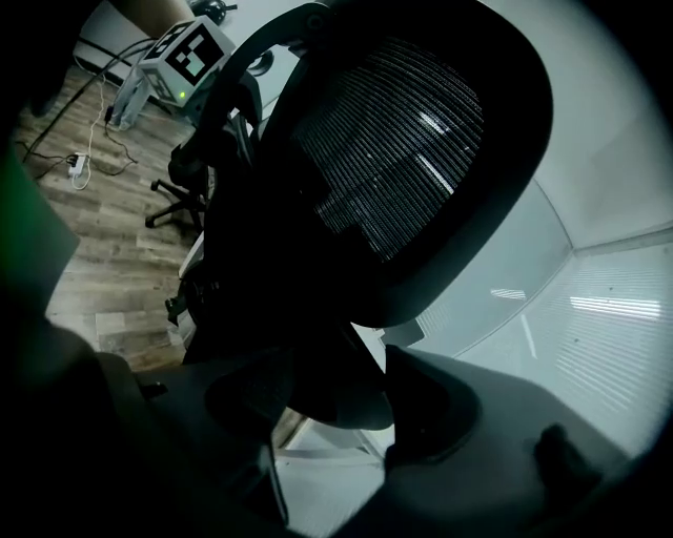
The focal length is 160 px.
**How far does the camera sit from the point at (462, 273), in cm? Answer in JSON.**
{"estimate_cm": 80}

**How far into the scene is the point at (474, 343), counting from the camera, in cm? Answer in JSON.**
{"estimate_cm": 73}

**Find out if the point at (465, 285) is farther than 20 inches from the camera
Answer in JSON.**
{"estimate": true}

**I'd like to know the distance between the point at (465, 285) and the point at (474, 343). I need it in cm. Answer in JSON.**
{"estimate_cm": 36}

